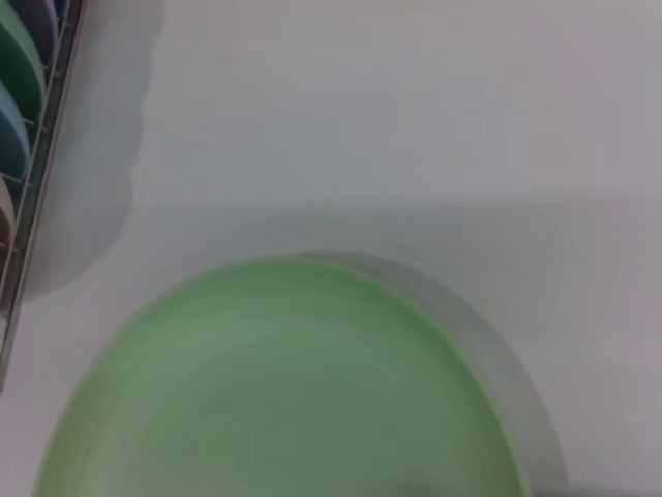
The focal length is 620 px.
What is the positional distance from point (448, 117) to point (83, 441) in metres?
0.204

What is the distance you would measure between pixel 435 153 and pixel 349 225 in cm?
4.5

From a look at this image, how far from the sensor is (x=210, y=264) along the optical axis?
28.1cm

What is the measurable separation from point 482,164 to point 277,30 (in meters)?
0.135

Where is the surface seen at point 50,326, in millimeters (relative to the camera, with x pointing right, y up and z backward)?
(-142, -38, -311)

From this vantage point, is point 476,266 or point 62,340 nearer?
point 476,266

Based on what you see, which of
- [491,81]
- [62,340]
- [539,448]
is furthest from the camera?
[62,340]

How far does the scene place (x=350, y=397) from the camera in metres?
0.228

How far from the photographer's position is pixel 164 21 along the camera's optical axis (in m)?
0.352

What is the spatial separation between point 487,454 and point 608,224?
8.6cm

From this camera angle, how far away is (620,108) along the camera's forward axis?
0.732 ft

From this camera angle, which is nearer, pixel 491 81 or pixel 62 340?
pixel 491 81

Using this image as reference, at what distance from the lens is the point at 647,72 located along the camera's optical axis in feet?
0.733

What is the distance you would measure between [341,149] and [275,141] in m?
0.036

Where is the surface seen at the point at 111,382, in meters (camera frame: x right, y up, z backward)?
(-0.097, -0.057, -0.271)

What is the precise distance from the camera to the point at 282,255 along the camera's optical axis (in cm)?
26.3

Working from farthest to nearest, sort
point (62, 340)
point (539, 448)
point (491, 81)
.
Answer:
point (62, 340)
point (491, 81)
point (539, 448)

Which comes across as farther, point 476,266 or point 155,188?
point 155,188

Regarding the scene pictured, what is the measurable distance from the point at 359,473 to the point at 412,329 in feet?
0.173

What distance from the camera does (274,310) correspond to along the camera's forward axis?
250mm

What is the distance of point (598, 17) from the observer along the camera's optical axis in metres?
0.239

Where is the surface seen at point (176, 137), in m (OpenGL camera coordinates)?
(-0.082, 0.057, -0.317)

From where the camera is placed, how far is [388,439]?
21.7 centimetres
